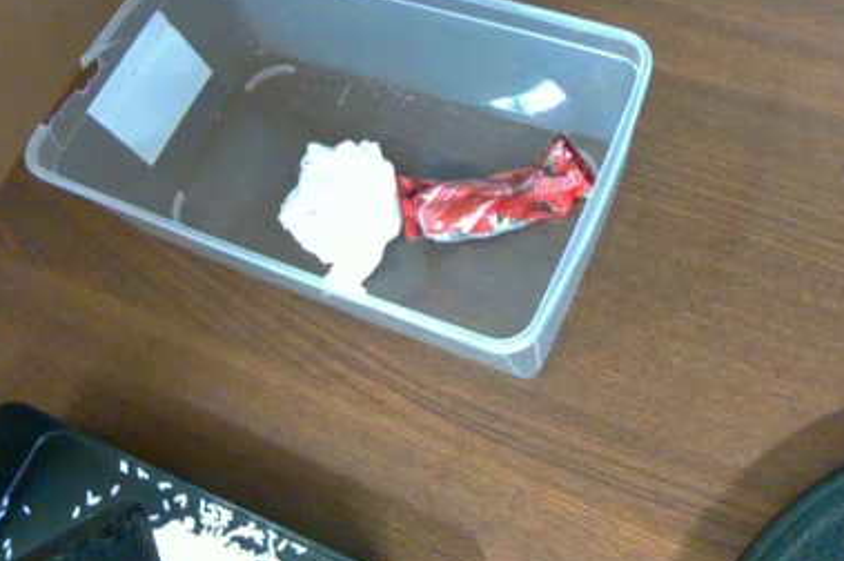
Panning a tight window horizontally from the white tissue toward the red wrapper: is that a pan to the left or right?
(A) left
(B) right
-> (B) right
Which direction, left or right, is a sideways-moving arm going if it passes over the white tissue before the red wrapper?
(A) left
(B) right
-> (B) right
